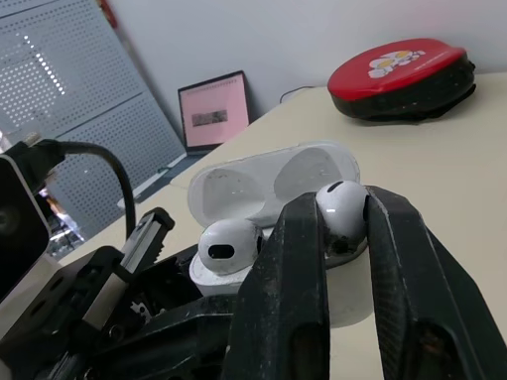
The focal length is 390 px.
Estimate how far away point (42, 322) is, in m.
0.116
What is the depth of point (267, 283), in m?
0.064
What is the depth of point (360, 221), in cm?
9.1
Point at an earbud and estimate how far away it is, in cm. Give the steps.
Pixel: (229, 244)
Endpoints: (230, 219), (230, 273)
Size in the image = 273 - 219 = 54 px
Real size ≈ 1.6 cm
Depth = focal length · real size / size in the image = 390 · 1.6 / 54 = 11.6 cm
